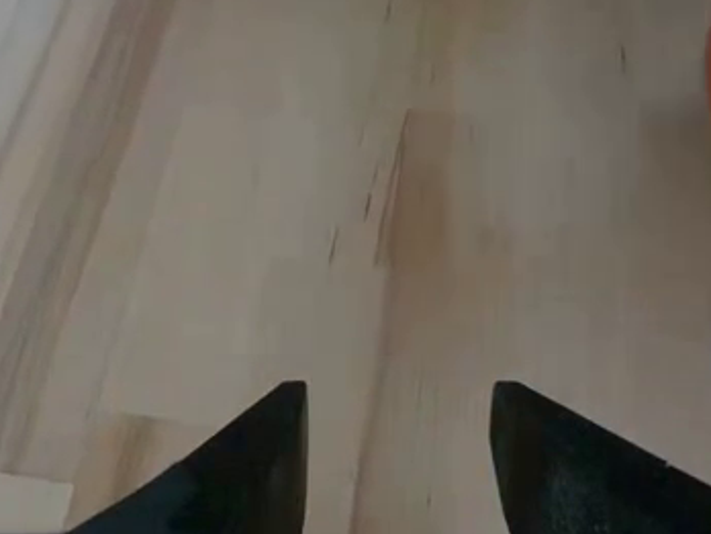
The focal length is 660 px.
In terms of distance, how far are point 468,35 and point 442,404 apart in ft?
0.537

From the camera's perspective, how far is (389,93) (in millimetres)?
281

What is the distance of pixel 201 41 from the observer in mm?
296

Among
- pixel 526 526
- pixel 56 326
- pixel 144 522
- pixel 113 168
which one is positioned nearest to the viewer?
pixel 144 522

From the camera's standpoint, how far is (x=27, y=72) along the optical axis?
0.291 metres

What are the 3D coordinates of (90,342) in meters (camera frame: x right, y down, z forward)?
(-0.096, 0.027, 0.237)

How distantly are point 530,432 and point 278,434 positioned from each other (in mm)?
34

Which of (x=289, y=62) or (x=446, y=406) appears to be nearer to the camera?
(x=446, y=406)

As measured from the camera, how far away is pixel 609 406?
0.222 m

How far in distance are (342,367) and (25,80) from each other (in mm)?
190

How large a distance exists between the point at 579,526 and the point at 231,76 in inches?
9.91

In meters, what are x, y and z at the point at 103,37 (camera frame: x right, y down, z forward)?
(-0.113, -0.102, 0.299)

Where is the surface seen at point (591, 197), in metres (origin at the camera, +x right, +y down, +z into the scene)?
(0.091, -0.027, 0.257)

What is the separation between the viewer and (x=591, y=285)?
0.792ft

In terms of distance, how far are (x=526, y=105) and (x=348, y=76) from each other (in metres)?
0.075

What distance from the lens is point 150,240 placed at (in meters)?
0.254

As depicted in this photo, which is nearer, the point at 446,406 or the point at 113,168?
the point at 446,406

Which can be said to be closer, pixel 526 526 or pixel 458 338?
pixel 526 526

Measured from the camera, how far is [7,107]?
11.17 inches

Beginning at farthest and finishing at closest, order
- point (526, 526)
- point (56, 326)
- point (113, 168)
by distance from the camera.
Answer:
point (113, 168) → point (56, 326) → point (526, 526)

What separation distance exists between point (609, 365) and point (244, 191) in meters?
0.151

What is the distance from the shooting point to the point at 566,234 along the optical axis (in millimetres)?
251

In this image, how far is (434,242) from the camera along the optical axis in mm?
250
